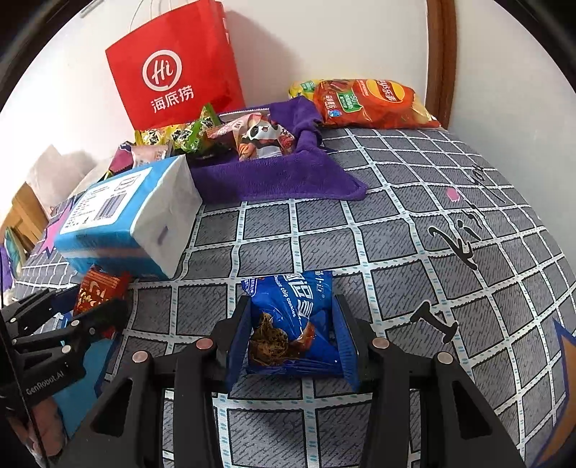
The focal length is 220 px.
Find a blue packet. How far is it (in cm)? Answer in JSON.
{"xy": [291, 306], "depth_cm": 10.8}
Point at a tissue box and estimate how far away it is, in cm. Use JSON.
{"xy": [130, 223], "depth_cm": 11.0}
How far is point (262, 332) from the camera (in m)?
0.104
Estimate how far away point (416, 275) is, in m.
0.124
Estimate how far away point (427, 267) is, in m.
0.126
